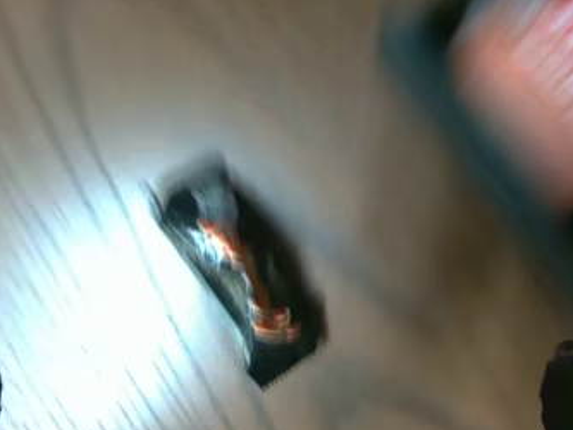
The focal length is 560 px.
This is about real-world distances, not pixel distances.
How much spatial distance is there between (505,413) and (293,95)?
5.73 inches

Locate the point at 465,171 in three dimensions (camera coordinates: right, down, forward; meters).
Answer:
(0.067, -0.017, 0.211)

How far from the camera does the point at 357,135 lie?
0.216 metres

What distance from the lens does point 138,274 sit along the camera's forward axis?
0.234 meters

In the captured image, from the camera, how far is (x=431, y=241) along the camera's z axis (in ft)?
0.706

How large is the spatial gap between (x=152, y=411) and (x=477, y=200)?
0.158 m

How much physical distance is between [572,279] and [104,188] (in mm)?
187

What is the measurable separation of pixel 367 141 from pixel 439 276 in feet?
0.190

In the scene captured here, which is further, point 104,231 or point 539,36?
point 104,231

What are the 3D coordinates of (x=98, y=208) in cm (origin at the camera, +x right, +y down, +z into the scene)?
(-8.0, -0.3, 23.4)

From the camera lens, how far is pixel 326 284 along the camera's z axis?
22.3 centimetres

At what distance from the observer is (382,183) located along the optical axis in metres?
0.216

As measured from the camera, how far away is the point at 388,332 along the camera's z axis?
0.221 meters

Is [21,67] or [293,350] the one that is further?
[21,67]

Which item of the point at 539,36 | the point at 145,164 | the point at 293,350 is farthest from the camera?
the point at 145,164

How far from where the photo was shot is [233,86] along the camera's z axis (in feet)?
0.726

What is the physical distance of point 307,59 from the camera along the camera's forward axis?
21.6 cm

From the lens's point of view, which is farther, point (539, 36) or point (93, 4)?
point (93, 4)

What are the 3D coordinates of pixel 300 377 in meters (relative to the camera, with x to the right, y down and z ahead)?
(0.005, 0.065, 0.227)

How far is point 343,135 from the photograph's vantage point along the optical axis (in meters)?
0.217

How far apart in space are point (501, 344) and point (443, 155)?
74mm

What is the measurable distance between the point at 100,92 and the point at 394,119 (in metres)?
0.122

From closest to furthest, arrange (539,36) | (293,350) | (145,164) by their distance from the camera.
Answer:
1. (539,36)
2. (293,350)
3. (145,164)
